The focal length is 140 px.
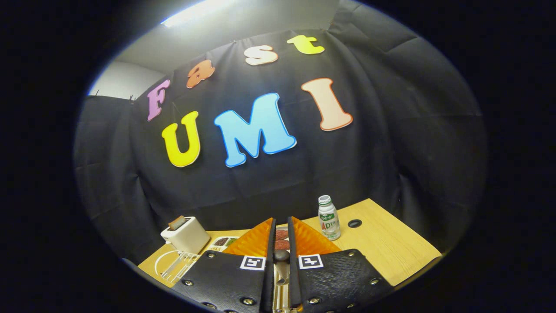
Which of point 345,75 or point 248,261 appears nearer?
point 248,261

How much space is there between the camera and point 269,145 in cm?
64.1

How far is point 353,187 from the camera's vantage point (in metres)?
0.625

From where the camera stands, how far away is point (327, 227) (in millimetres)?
375

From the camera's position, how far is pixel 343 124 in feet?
1.974

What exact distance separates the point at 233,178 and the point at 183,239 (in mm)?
423

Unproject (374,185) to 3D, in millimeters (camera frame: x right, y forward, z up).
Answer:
(474, 618, -137)

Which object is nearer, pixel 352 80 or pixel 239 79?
pixel 352 80

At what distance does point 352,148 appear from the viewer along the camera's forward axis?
60.8 cm

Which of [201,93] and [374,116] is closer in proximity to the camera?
[374,116]

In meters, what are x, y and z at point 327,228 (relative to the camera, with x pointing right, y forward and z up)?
(0.136, 0.377, -0.230)

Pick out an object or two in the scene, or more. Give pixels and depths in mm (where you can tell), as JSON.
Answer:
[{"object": "tray", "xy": [223, 242], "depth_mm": 518}, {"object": "small bottle", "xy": [329, 219], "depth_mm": 367}, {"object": "white wire dish rack", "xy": [176, 264]}, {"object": "white toaster", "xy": [186, 234], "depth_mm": 428}, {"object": "spoon", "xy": [281, 261]}]

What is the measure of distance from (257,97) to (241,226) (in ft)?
2.557

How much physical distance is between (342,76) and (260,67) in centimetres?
45.2

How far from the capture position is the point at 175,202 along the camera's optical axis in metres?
0.681

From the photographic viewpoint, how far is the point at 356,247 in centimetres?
31.6

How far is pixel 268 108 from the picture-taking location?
63.0 cm

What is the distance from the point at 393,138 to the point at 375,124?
0.425 ft
